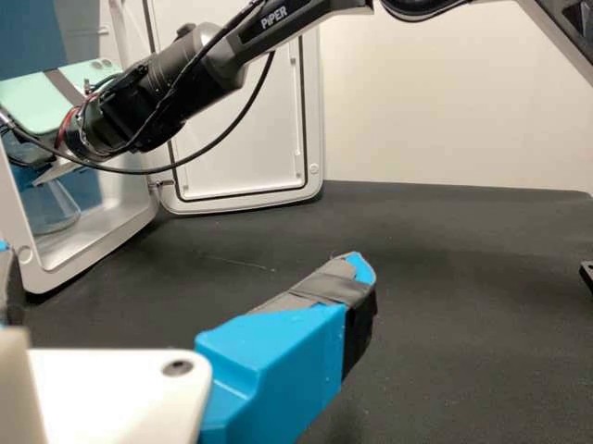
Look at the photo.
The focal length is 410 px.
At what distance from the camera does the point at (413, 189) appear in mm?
740 mm.
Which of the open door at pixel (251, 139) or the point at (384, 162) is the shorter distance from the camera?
The open door at pixel (251, 139).
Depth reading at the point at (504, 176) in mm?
731 mm.
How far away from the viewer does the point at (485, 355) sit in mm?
347 mm.
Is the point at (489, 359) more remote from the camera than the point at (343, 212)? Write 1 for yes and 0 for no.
0
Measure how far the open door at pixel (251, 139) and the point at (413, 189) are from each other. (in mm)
301 mm.
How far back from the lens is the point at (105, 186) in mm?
670 mm.
